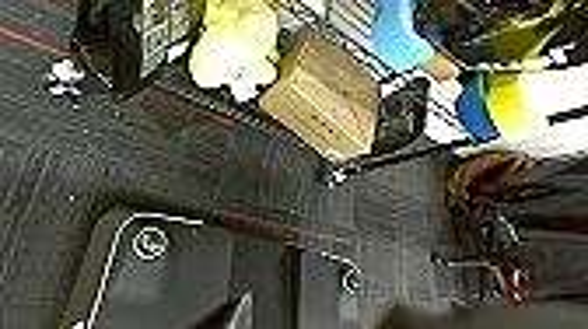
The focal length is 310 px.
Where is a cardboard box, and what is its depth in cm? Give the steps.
Position in the image: (320, 99)
Edges: (282, 62), (373, 134)
Size in pixels = sqrt((373 - 282)**2 + (134 - 62)**2) = 116 px
Physical size ~ 32.5 cm
Distance from the camera = focal length * physical size / size in pixels = 310 * 32.5 / 116 = 86.9 cm
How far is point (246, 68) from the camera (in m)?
0.75
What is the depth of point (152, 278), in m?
0.55
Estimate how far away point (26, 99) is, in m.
0.71
